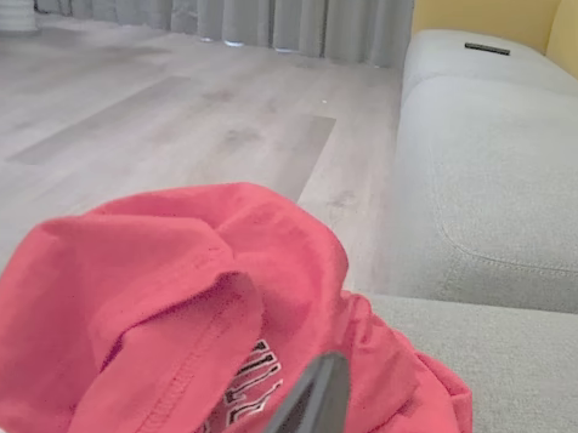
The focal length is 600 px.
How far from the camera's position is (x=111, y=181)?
1.664 meters

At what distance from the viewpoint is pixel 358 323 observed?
0.820 ft

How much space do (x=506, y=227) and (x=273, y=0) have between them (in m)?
3.301

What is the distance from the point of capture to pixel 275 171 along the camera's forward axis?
1.816 metres

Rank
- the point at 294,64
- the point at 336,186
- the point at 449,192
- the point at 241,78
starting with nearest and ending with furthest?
the point at 449,192
the point at 336,186
the point at 241,78
the point at 294,64

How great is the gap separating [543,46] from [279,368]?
2.781 metres

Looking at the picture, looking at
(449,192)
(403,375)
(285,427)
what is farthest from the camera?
(449,192)

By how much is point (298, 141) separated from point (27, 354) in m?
1.921

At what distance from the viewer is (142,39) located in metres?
3.552

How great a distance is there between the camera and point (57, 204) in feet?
4.946

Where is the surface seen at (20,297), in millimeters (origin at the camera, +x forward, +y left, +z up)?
(232, 89, -29)

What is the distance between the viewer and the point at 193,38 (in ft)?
12.407

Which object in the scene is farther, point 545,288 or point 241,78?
point 241,78

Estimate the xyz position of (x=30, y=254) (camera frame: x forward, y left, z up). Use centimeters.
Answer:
(24.4, 8.9, -1.5)

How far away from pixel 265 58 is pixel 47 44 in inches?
38.36

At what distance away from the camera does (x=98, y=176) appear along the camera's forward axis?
66.56 inches

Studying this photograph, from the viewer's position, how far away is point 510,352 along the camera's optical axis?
0.376 meters

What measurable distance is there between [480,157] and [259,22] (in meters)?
3.084

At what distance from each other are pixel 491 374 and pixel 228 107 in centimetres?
217.9

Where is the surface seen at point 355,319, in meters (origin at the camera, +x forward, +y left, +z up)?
(0.250, -0.027, -0.043)

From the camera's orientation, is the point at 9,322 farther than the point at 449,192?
No

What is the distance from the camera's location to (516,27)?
8.703ft

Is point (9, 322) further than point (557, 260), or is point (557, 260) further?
point (557, 260)
